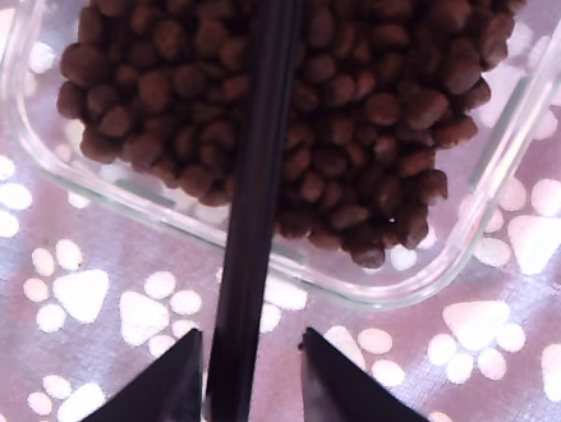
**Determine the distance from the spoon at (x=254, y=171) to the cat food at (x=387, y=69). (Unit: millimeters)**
47 millimeters

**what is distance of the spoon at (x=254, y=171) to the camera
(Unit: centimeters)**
12.2 centimeters

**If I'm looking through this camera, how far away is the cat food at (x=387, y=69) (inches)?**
5.7 inches

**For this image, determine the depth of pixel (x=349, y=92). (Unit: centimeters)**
14.4 centimeters

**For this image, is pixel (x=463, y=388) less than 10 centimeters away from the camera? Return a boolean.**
False

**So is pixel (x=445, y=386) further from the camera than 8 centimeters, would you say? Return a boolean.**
True

